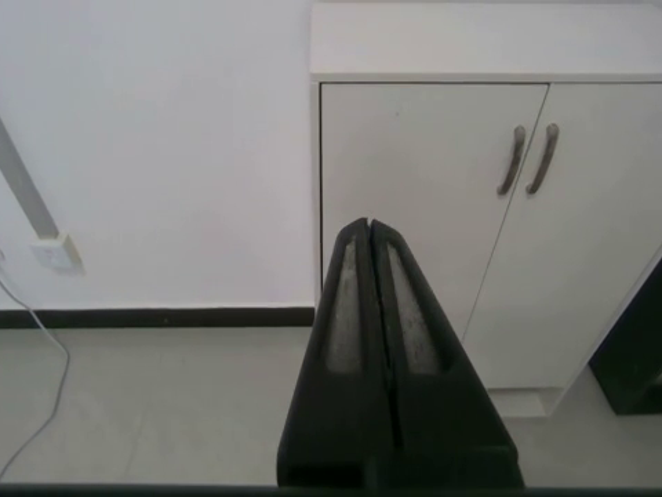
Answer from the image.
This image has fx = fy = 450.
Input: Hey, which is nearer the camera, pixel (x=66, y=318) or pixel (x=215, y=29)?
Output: Pixel (x=215, y=29).
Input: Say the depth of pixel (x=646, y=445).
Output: 0.899m.
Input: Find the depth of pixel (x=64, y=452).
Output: 0.864m.
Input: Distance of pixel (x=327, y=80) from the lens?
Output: 0.416m.
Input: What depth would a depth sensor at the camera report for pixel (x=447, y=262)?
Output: 0.597m.
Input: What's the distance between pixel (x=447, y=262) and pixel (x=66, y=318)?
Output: 0.887m.
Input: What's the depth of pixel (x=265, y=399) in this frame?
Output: 0.947m.
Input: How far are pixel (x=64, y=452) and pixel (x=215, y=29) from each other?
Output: 0.816m.
